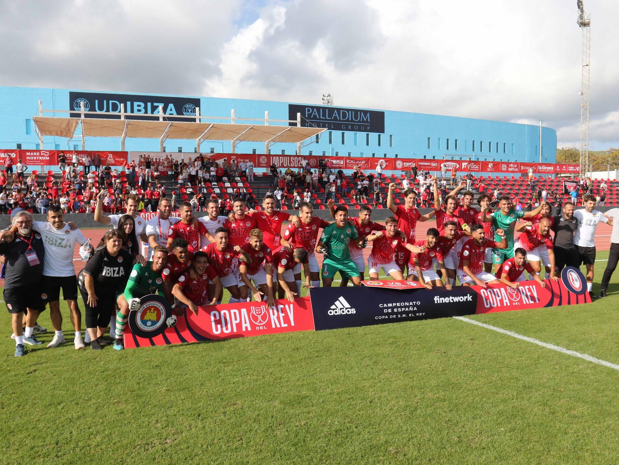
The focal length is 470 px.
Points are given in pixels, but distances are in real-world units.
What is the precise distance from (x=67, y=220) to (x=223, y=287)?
17761mm

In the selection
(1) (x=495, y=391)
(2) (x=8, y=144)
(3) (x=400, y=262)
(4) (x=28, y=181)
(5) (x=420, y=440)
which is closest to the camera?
(5) (x=420, y=440)

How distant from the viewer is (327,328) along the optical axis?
659cm

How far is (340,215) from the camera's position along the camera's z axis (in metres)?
7.32

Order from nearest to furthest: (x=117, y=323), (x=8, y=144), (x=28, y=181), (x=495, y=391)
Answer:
(x=495, y=391) < (x=117, y=323) < (x=28, y=181) < (x=8, y=144)

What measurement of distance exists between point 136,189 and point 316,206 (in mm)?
10647

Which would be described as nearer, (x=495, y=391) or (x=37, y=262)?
(x=495, y=391)

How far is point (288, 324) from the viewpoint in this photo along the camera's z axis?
6529 millimetres

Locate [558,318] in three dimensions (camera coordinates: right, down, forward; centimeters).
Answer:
(382, 131, 709)

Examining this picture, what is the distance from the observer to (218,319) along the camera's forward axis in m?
6.21

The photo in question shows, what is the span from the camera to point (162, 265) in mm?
6004

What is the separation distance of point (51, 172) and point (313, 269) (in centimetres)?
2418

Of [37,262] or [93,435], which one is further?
[37,262]

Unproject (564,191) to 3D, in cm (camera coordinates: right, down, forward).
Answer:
(2143, -343, 3889)

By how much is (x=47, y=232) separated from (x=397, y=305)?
481 cm

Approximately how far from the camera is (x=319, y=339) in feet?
20.1

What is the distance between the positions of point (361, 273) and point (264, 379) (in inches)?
137

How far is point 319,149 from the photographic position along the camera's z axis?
49.3 m

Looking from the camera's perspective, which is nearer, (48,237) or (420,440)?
(420,440)

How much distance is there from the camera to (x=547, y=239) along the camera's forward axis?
8.42 meters

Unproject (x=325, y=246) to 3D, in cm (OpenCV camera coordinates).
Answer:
(27, 23, 769)

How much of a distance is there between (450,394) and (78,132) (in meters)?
38.6

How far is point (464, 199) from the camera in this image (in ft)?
28.2
